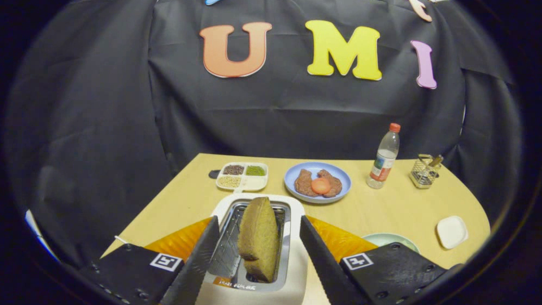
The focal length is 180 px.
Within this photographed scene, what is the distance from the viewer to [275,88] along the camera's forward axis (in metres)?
0.705

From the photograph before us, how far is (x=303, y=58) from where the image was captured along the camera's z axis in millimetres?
642

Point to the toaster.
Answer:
(264, 304)

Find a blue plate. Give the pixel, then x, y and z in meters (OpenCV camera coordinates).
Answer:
(317, 182), at (0.141, 0.106, 0.508)

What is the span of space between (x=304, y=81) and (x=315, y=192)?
1.707 feet

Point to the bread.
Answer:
[259,237]

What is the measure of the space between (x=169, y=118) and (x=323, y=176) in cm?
75.2

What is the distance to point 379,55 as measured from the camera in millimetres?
576

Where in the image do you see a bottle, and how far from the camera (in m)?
[385,156], 0.442 m

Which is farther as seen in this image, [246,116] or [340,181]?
[246,116]

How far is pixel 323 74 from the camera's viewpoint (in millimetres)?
667

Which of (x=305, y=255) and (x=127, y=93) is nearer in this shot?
(x=305, y=255)

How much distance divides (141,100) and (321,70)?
816mm

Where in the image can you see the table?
[398,210]

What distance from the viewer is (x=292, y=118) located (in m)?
0.757

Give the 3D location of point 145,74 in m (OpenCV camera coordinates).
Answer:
(-0.572, -0.406, 0.569)

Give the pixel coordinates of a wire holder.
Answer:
[425,170]

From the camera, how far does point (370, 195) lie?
0.466m

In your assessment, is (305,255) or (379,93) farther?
(379,93)

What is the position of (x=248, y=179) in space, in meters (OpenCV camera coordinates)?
(-0.072, 0.098, 0.553)

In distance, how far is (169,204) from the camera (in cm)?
42.7

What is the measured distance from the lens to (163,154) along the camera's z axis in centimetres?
78.0

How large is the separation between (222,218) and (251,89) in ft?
2.128
